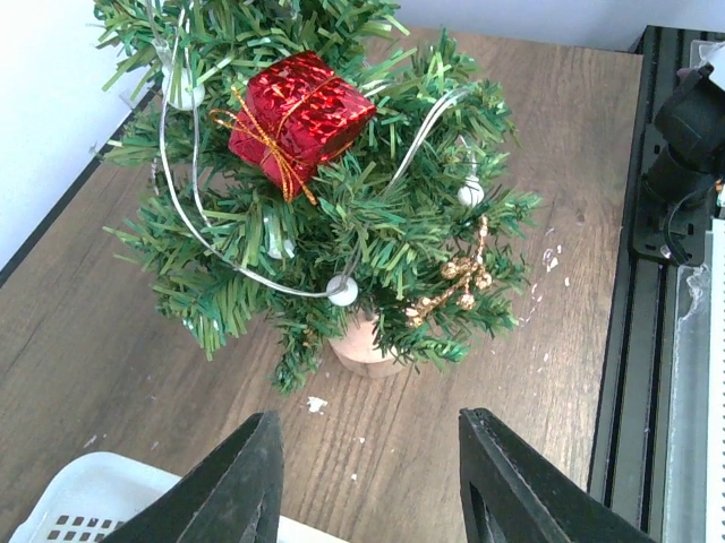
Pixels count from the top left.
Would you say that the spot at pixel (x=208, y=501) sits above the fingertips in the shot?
No.
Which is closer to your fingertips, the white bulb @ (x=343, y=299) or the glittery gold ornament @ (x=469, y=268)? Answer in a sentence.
The white bulb is the nearer one.
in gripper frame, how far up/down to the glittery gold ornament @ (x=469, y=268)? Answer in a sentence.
Shift 2.3 cm down.
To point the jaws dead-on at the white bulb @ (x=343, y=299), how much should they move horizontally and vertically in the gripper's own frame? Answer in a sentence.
You'd move 1.2 cm left and 2.7 cm down.
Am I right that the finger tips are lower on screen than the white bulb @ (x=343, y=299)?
Yes.
